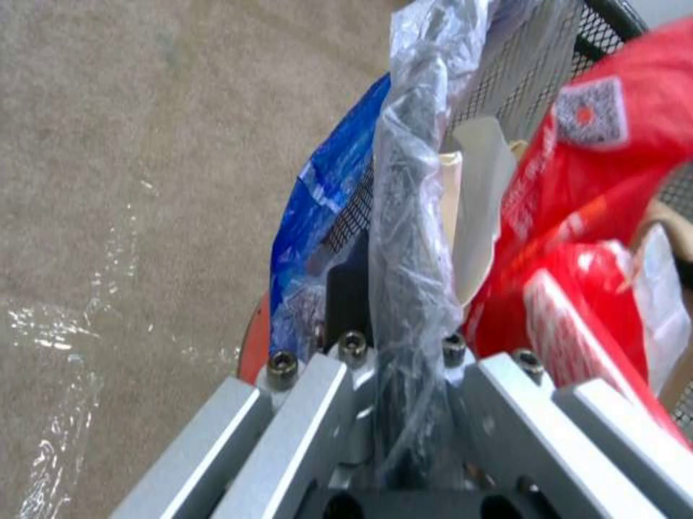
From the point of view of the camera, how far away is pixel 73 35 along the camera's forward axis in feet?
1.80

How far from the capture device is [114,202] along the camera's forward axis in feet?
1.54

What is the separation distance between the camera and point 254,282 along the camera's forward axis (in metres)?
0.51

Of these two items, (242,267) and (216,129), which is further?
(216,129)

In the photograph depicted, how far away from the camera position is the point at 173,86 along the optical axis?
1.932 ft

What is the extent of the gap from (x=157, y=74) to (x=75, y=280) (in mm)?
305

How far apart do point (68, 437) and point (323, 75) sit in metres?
0.65

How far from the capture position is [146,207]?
1.593ft

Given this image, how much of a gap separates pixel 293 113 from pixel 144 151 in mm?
270

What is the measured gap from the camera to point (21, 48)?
0.50 m

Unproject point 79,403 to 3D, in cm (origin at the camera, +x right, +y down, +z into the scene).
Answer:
(-28.5, 11.8, 36.9)

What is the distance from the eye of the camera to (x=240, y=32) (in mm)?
710

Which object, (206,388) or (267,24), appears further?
(267,24)

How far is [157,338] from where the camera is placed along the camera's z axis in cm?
42.5

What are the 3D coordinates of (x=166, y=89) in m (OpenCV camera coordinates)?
(-0.300, -0.209, 0.579)

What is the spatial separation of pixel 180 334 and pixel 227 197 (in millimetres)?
178

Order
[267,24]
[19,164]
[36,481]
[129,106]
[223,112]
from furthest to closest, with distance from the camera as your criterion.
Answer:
[267,24], [223,112], [129,106], [19,164], [36,481]

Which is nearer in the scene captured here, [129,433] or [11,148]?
[129,433]

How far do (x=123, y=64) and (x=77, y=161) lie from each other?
166 mm

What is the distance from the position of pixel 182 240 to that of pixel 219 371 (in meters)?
0.15

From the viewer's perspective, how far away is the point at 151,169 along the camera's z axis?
0.51 m

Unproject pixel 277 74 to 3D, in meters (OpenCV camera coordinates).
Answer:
(-0.139, -0.276, 0.705)

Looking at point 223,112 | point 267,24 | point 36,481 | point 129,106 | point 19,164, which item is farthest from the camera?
point 267,24
